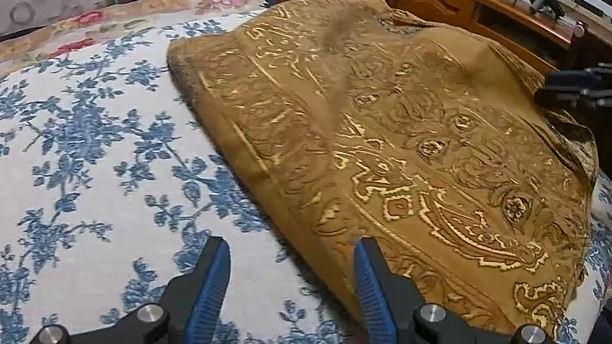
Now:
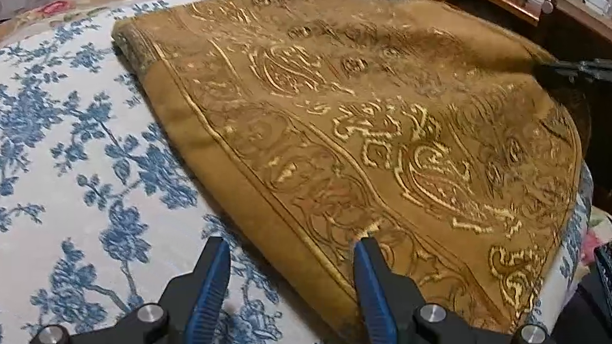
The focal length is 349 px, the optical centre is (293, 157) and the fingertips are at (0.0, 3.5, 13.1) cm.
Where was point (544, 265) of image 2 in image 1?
[566, 296]
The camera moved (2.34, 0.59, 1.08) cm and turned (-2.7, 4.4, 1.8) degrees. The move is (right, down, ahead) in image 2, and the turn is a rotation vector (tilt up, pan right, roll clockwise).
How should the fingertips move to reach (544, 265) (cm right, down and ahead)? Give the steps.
In image 1: (566, 296)
Lens distortion: too large to triangulate
Depth by eye ≈ 14.2 cm
Right of the camera ≈ 13.2 cm
Down from the camera ≈ 5.7 cm
From the fingertips = (right, down, depth) - fingertips = (13.2, 5.7, 14.2) - (0.0, 3.5, 13.1) = (13.2, 2.2, 1.1) cm
If I closed now, would that point be between the fingertips? no
